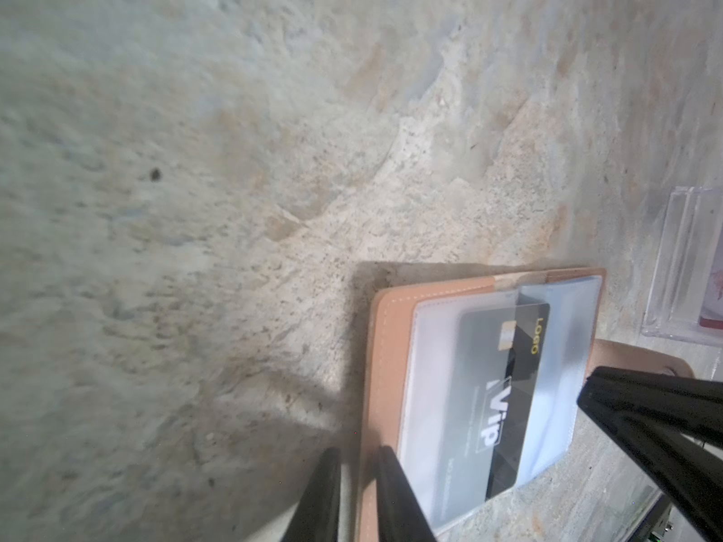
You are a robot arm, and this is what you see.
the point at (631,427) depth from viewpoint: 5.1 inches
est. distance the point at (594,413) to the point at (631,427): 0.5 inches
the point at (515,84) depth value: 4.4 inches
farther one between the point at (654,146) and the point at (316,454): The point at (654,146)
